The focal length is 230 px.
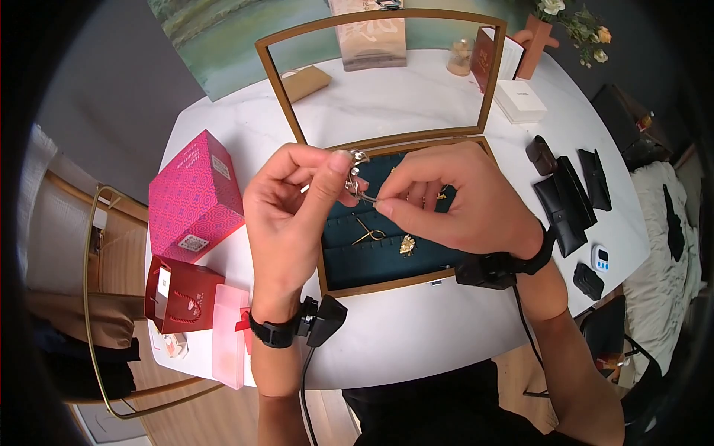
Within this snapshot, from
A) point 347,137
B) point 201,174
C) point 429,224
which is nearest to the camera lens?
point 429,224

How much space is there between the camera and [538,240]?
6.01 inches

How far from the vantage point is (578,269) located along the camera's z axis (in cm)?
32.9

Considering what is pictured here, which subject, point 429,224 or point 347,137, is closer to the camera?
point 429,224

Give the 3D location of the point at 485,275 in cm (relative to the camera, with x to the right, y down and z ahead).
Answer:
(10.6, 4.1, 18.4)

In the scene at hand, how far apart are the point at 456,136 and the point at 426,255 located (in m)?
0.239

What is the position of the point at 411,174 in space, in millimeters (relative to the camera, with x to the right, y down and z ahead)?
(30, -39, 155)

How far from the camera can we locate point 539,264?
16.2 centimetres

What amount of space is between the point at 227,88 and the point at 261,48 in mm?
509

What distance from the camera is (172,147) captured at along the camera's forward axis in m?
0.534

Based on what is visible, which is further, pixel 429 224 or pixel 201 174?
pixel 201 174

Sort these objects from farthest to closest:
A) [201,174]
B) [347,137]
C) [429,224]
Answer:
[347,137] → [201,174] → [429,224]

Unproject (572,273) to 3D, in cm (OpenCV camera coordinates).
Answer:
(43.1, 9.2, 33.3)

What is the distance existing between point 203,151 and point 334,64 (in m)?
0.436

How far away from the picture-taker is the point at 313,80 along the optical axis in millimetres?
475

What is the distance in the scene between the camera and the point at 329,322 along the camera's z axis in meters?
0.215

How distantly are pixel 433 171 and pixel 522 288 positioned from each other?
0.221 m

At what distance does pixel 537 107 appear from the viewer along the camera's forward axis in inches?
14.83

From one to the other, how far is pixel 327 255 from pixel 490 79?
1.350 feet

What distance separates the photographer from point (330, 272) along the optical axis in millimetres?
366

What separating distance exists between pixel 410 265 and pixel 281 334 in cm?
23.2

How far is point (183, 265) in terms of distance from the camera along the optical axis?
386mm
